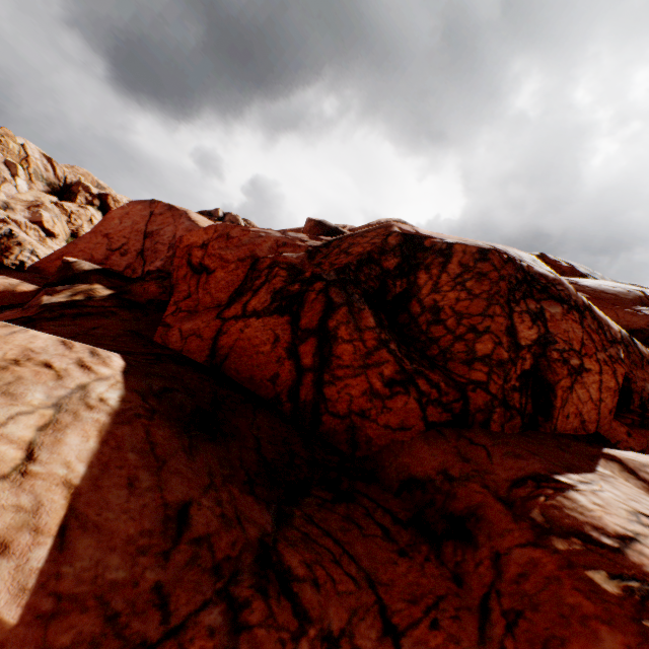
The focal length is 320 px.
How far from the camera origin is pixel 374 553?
623 centimetres

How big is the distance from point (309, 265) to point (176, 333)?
218 inches

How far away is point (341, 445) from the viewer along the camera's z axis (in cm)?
926

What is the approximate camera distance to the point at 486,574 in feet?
20.0

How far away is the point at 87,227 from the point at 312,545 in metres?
60.2

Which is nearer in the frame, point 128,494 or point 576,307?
point 128,494

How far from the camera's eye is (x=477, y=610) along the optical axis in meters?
5.78

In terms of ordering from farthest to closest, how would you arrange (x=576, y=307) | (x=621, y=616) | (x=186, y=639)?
(x=576, y=307) → (x=621, y=616) → (x=186, y=639)

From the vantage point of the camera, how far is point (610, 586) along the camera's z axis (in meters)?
5.02

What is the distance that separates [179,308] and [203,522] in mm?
9959

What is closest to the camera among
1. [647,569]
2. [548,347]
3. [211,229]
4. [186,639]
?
[186,639]

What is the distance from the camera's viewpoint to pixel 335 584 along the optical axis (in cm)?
533

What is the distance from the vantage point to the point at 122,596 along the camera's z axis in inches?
153

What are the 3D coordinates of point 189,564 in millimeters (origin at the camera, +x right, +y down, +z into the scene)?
(-1889, 3346, 4527)

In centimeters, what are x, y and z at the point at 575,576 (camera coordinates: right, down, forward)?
(402, 404, 520)

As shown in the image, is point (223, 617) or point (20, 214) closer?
point (223, 617)

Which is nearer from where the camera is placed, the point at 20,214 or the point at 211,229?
the point at 211,229

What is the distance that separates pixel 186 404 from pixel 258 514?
8.66 feet

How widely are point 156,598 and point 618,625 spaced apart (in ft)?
20.7

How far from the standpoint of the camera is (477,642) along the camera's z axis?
537 centimetres

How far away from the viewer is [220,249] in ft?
43.7

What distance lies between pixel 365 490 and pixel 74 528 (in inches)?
218

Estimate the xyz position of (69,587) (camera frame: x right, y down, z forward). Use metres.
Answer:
(-2.91, 3.00, 3.70)
